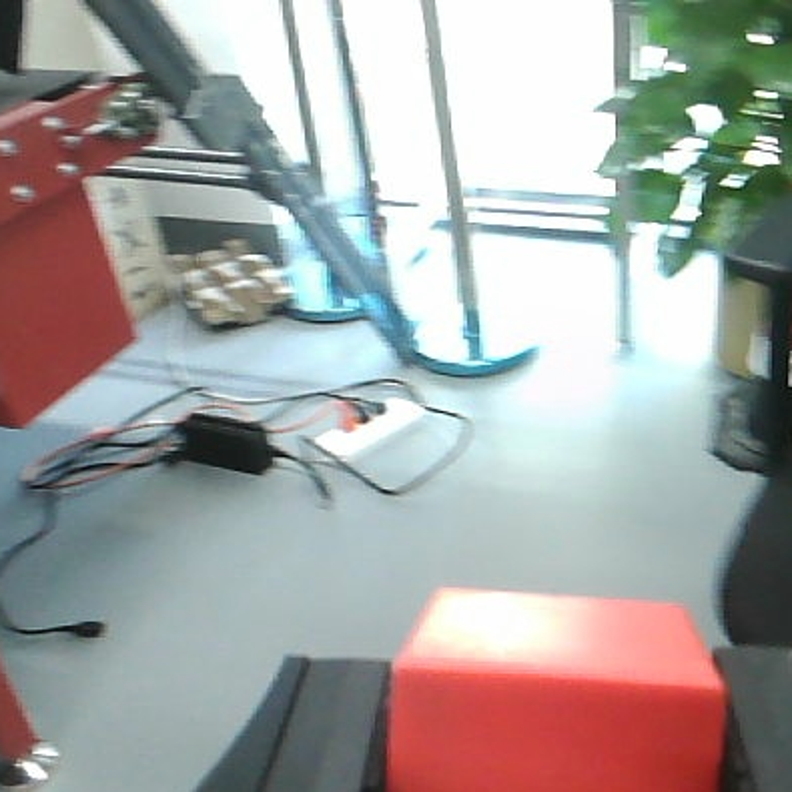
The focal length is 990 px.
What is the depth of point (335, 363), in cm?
242.6
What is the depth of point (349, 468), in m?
1.980
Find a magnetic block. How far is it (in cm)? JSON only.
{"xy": [554, 740], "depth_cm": 9.2}
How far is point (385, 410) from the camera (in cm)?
215.0
